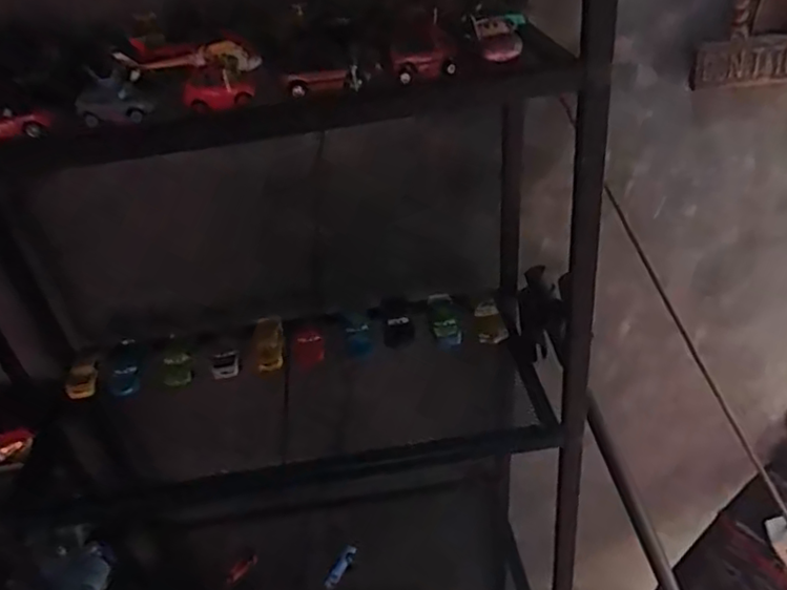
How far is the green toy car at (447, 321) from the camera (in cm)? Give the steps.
Opposite edges: (437, 294), (452, 348)
True size ≈ 6.7 cm
Size in the image = √((452 − 437)² + (348 − 294)²) = 56 px
Focal length ≈ 630 px
Distance = focal length × true size ÷ size in the image = 630 × 6.7 ÷ 56 = 75.4 cm
